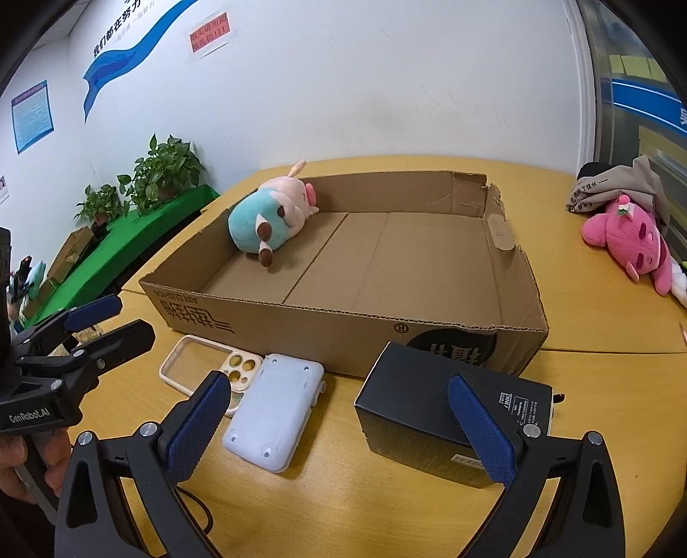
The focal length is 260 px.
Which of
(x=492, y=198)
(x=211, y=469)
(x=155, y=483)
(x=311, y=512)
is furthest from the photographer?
(x=492, y=198)

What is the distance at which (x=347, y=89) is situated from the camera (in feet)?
2.345

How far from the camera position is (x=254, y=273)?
1.292ft

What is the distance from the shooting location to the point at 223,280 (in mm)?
395

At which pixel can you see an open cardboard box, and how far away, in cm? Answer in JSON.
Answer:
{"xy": [274, 326], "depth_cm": 22.5}

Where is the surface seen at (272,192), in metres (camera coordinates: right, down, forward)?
(-0.108, -0.162, 0.390)

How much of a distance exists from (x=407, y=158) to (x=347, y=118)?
264mm

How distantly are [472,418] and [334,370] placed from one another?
170 millimetres

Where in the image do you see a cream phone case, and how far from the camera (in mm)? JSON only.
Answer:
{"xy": [206, 363], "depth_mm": 281}

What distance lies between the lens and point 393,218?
450mm

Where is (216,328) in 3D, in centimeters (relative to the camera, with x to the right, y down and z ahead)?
(-13.9, 3.9, 27.2)

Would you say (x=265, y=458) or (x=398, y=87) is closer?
(x=265, y=458)

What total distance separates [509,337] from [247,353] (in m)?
0.252

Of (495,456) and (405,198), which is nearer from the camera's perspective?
(495,456)

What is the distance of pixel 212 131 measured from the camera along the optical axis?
3.114 feet

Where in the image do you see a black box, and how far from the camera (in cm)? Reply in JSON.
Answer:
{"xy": [446, 414], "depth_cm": 10.5}

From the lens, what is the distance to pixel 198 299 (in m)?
0.244

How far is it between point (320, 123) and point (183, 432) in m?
1.029

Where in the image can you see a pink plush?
(631, 240)

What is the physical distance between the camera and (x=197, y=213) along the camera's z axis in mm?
1153

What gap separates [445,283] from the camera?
30.6 cm
